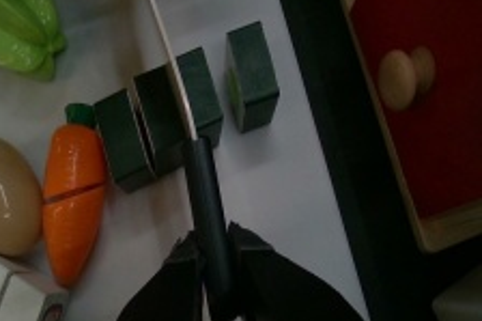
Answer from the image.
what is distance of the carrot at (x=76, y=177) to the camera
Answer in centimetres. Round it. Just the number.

20

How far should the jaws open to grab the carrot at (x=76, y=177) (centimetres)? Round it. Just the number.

3

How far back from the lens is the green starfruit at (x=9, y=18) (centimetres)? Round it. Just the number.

21

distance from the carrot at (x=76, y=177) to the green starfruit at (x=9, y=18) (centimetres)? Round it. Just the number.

9

